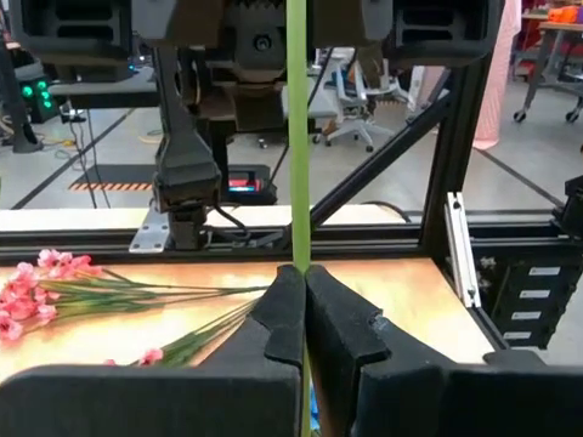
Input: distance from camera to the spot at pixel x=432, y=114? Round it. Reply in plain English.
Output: The camera sees the spot at pixel x=432, y=114 at a depth of 51 centimeters.
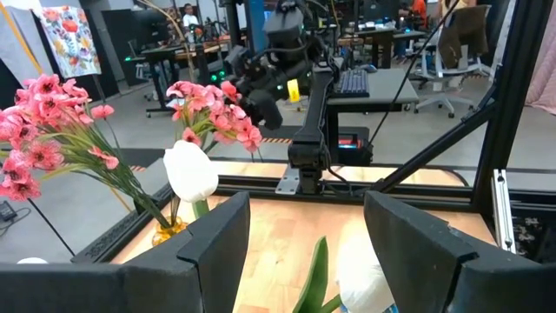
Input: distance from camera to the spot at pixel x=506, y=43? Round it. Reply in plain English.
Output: The camera sees the spot at pixel x=506, y=43 at a depth of 47 centimeters.
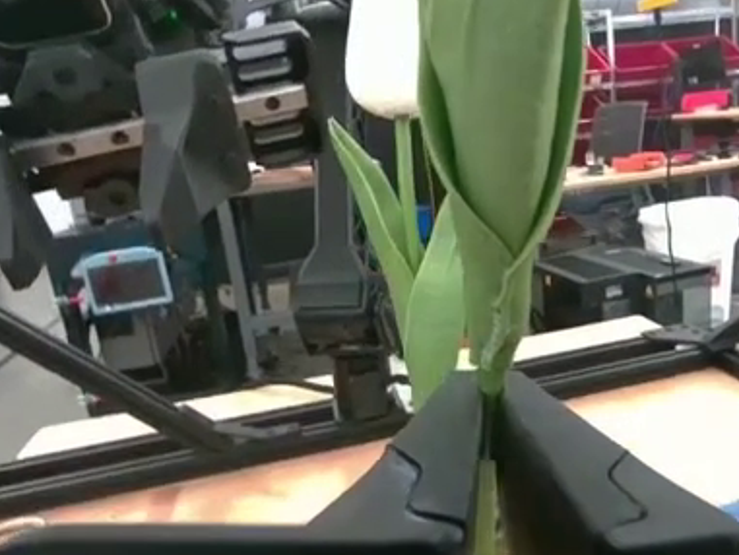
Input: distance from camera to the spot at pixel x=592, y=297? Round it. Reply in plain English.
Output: The camera sees the spot at pixel x=592, y=297 at a depth of 213 centimeters.
